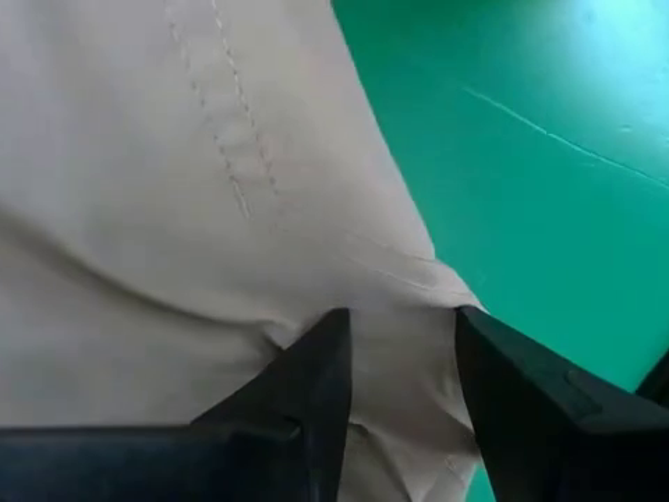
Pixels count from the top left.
Of the surface at x=616, y=134 and the surface at x=155, y=275, the lower depth value goes to the surface at x=155, y=275.
Out of the surface at x=457, y=188 and the surface at x=600, y=200, the one further from the camera is the surface at x=600, y=200.
Looking at the surface at x=165, y=105 and the surface at x=627, y=85, the camera sits closer to the surface at x=165, y=105.
The surface at x=616, y=134 lies at a distance from the surface at x=155, y=275 of about 6.8 inches.
From the viewpoint of this photo, the surface at x=549, y=333 is 6.3 inches away.
